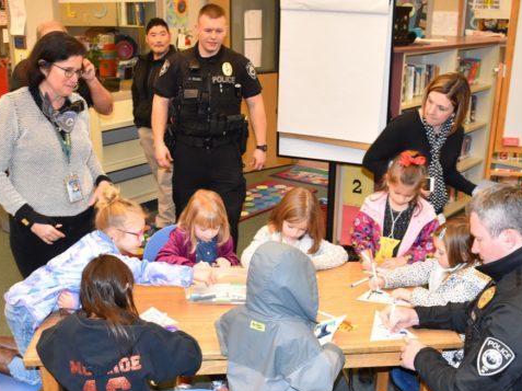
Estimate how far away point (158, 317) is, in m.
2.315
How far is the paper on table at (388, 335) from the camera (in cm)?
226.5
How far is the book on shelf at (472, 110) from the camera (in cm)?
593.6
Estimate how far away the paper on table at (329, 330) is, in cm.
221.9
